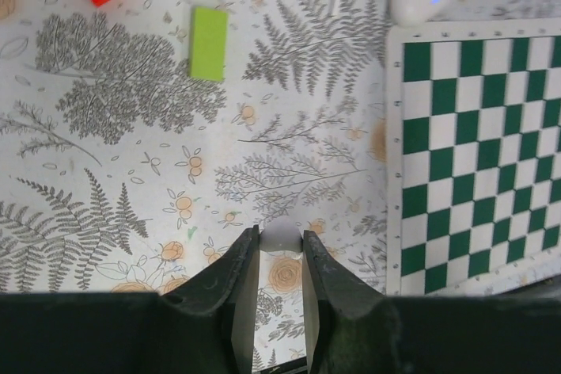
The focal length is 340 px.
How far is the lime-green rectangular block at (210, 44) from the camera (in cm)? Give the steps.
True size: about 2.4 cm
Opposite edges: (192, 43), (225, 45)
Size in pixels = sqrt((225 - 192)^2 + (45 - 43)^2) = 33 px
Depth = focal length * true size / size in pixels = 340 * 2.4 / 33 = 24.7 cm
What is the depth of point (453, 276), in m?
0.443
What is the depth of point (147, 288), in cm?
29.6
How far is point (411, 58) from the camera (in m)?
0.338
